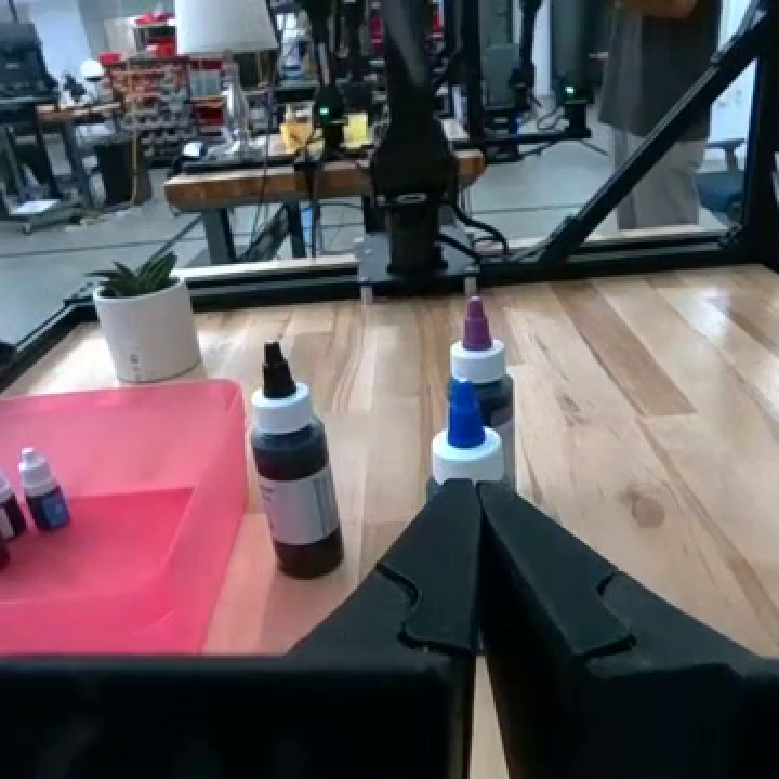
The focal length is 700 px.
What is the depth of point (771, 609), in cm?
31.4
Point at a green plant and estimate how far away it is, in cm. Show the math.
Position in the image: (124, 282)
Edges: (100, 284), (172, 271)
Apparent size = sqrt((172 - 100)**2 + (284 - 271)**2) = 73 px
True size ~ 6.0 cm
Distance from the camera = focal length * true size / apparent size = 700 * 6.0 / 73 = 57.5 cm
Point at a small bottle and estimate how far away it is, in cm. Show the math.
Position in the image: (288, 440)
Edges: (271, 342), (312, 577)
Apparent size = sqrt((312 - 271)**2 + (577 - 342)**2) = 239 px
True size ~ 12.2 cm
Distance from the camera = focal length * true size / apparent size = 700 * 12.2 / 239 = 35.7 cm
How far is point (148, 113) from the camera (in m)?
3.566
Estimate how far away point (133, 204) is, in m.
4.252
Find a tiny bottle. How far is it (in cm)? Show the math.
Position in the image: (48, 505)
Edges: (29, 449), (55, 529)
Apparent size = sqrt((55 - 29)**2 + (529 - 449)**2) = 84 px
True size ~ 5.0 cm
Distance from the camera = focal length * true size / apparent size = 700 * 5.0 / 84 = 41.7 cm
